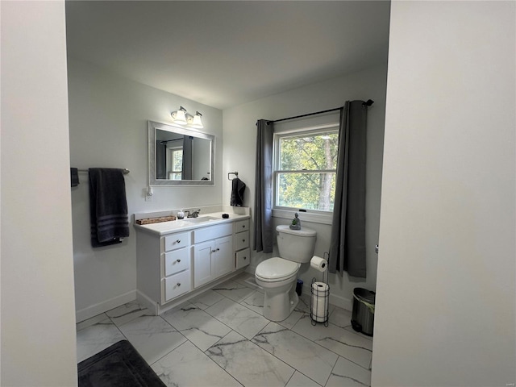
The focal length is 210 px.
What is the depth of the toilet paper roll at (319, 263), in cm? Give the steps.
Opposite edges: (310, 259), (327, 268)
True size: about 18.4 cm
Size in pixels = sqrt((327 - 310)^2 + (268 - 259)^2) = 19 px
Distance = focal length * true size / size in pixels = 210 * 18.4 / 19 = 203.4 cm
